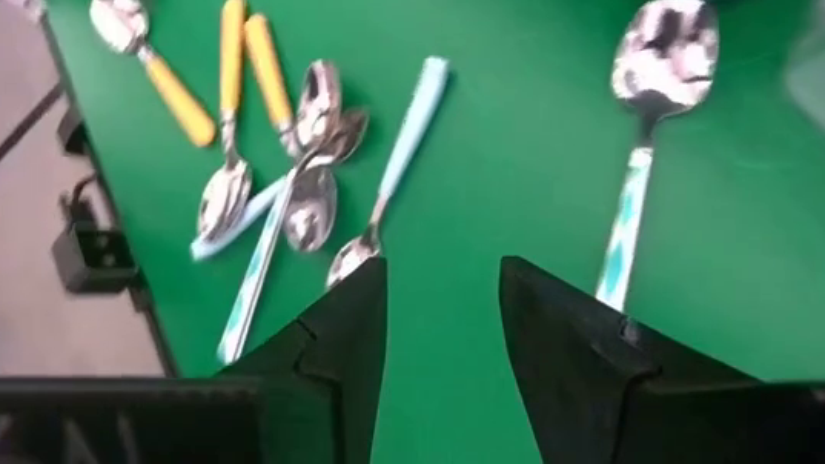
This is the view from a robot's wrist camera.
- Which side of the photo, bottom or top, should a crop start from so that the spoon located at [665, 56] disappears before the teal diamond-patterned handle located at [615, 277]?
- Top.
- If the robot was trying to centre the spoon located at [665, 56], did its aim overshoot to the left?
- Yes.
